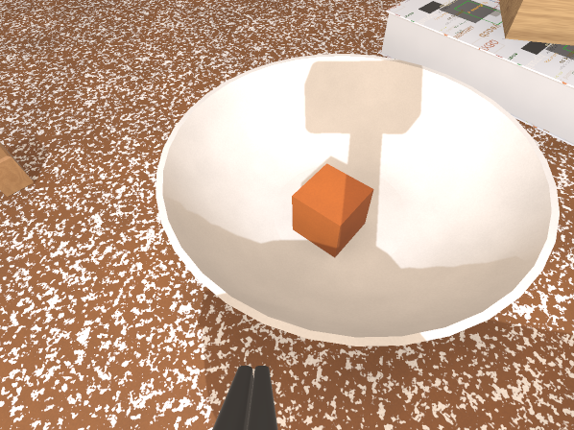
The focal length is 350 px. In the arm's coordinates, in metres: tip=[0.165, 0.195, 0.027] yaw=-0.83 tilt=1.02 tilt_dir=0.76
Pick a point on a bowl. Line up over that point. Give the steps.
Bowl: pixel (420, 226)
Spot straight below the gripper: (268, 411)
Error right in the image ≈ 0.082 m
Error up in the image ≈ 0.091 m
Image right, in the arm's axes = (cos(yaw), sin(yaw)) = (cos(-0.83), sin(-0.83)) = (0.675, -0.738)
Image up, in the arm's axes = (-sin(yaw), cos(yaw)) = (0.738, 0.675)
Move = error right × image right + error up × image up = 0.082 × (0.675, -0.738) + 0.091 × (0.738, 0.675) = (0.123, 0.001) m
Target = tip + move = (0.165, 0.195) + (0.123, 0.001) = (0.288, 0.196) m
Distance to move = √(0.123² + 0.001²) = 0.123 m
Lined up before the move (within 0.02 m)? 0.123 ≥ 0.02, so no
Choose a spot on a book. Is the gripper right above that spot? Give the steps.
Book: pixel (568, 85)
Spot straight below the gripper: (268, 411)
Error right in the image ≈ 0.185 m
Error up in the image ≈ 0.177 m
Image right, in the arm's axes = (cos(yaw), sin(yaw)) = (cos(-0.83), sin(-0.83)) = (0.675, -0.738)
Image up, in the arm's axes = (-sin(yaw), cos(yaw)) = (0.738, 0.675)
Move = error right × image right + error up × image up = 0.185 × (0.675, -0.738) + 0.177 × (0.738, 0.675) = (0.256, -0.017) m
Target = tip + move = (0.165, 0.195) + (0.256, -0.017) = (0.421, 0.178) m
Distance to move = √(0.256² + (-0.017)²) = 0.257 m
Lined up (within 0.02 m)? 0.257 ≥ 0.02, so no
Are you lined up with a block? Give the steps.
Block: pixel (330, 208)
Spot straight below the gripper: (268, 411)
Error right in the image ≈ 0.030 m
Error up in the image ≈ 0.082 m
Image right, in the arm's axes = (cos(yaw), sin(yaw)) = (cos(-0.83), sin(-0.83)) = (0.675, -0.738)
Image up, in the arm's axes = (-sin(yaw), cos(yaw)) = (0.738, 0.675)
Move = error right × image right + error up × image up = 0.030 × (0.675, -0.738) + 0.082 × (0.738, 0.675) = (0.081, 0.033) m
Target = tip + move = (0.165, 0.195) + (0.081, 0.033) = (0.246, 0.228) m
Distance to move = √(0.081² + 0.033²) = 0.087 m
Lined up (within 0.02 m)? 0.087 ≥ 0.02, so no
